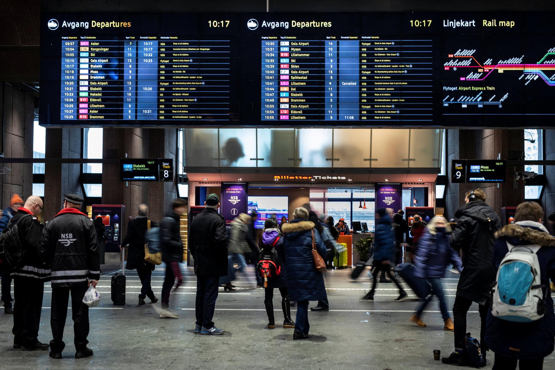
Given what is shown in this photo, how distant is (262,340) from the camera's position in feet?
23.3

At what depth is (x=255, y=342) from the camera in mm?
6961

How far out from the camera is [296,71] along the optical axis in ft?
33.1

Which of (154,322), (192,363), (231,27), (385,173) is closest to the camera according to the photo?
(192,363)

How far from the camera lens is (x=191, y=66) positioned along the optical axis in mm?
10062

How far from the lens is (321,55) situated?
10.1m

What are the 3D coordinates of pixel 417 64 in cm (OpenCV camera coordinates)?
(253, -218, 995)

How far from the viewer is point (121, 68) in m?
10.2

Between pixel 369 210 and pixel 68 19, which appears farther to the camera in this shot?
pixel 369 210

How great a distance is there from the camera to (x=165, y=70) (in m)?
10.1

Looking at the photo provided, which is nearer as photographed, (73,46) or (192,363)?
(192,363)

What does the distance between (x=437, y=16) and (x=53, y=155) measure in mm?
20479

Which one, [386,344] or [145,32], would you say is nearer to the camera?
[386,344]

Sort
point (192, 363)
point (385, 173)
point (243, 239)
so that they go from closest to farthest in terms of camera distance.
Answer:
point (192, 363) < point (243, 239) < point (385, 173)

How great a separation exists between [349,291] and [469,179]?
522 centimetres

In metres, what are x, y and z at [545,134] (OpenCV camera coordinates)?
(12.58, -2.37, 25.91)

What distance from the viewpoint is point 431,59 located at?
32.6 feet

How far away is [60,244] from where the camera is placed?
20.2 feet

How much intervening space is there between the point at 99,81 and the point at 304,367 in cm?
682

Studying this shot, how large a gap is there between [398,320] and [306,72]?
462 cm

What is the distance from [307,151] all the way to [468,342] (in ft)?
51.0

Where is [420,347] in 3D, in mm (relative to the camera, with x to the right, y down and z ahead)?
(1743, 1981, 6723)

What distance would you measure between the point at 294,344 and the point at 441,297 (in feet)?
8.02
